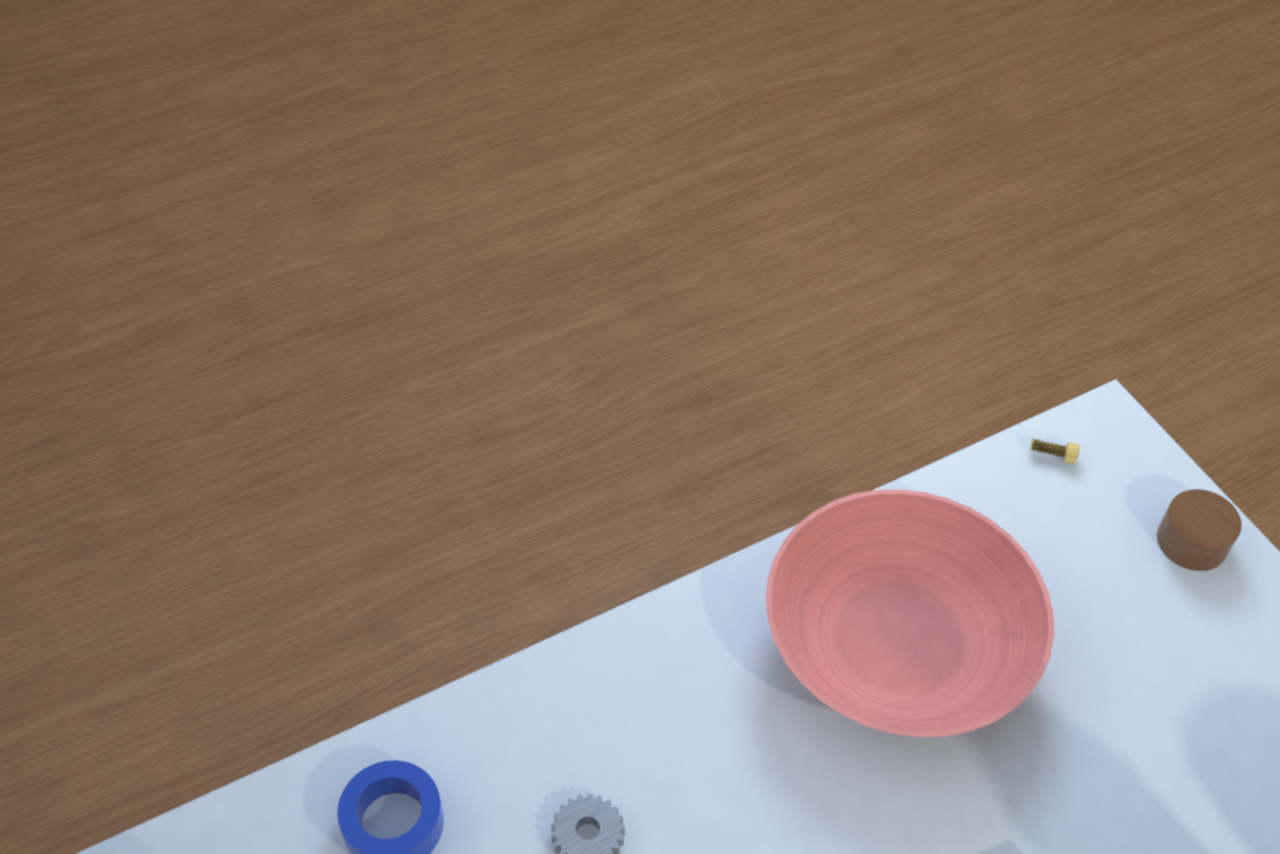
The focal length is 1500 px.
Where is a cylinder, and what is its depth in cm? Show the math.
Pixel: (1198, 530)
Opposite edges: (1180, 566), (1217, 494)
Size in the image = sqrt((1217 - 1180)^2 + (566 - 494)^2) = 81 px
True size ≈ 4.6 cm
Distance from the camera = focal length * true size / size in the image = 1500 * 4.6 / 81 = 85.2 cm
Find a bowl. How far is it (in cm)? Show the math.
Pixel: (910, 613)
Opposite edges: (767, 613), (1052, 613)
Size in the image = 1052 - 767 = 285 px
True size ≈ 15.0 cm
Distance from the camera = focal length * true size / size in the image = 1500 * 15.0 / 285 = 78.9 cm
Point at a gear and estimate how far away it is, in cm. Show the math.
Pixel: (583, 816)
Opposite edges: (551, 823), (622, 823)
Size in the image = 622 - 551 = 71 px
True size ≈ 3.5 cm
Distance from the camera = focal length * true size / size in the image = 1500 * 3.5 / 71 = 73.9 cm
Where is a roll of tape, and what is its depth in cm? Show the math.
Pixel: (380, 786)
Opposite edges: (338, 807), (441, 807)
Size in the image = 441 - 338 = 103 px
True size ≈ 5.0 cm
Distance from the camera = focal length * true size / size in the image = 1500 * 5.0 / 103 = 72.8 cm
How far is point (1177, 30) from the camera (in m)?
2.132
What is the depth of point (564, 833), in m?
0.736
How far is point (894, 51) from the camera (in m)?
2.095
